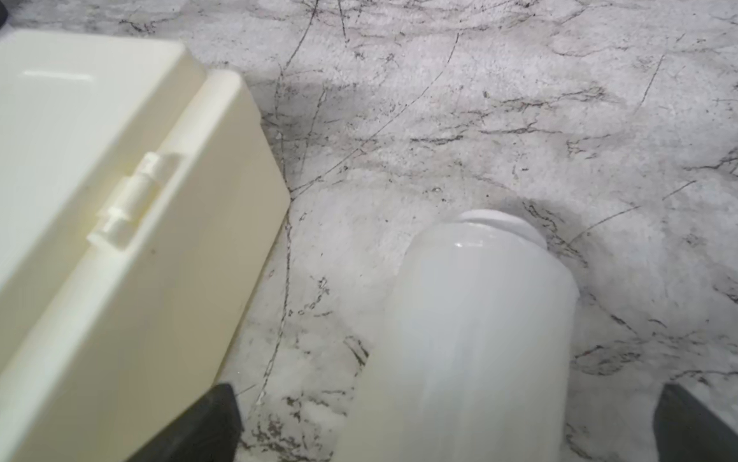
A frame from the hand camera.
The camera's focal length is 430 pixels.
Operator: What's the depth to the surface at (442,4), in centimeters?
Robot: Roughly 31.6 cm from the viewpoint.
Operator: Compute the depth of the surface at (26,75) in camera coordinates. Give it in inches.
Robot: Around 6.7 in.
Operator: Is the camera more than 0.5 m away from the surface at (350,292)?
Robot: No.
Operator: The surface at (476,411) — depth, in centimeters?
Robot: It's 11.5 cm away.
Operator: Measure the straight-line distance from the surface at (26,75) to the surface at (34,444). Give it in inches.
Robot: Estimated: 4.5 in.
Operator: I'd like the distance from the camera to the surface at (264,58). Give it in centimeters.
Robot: I'd estimate 31.1 cm.
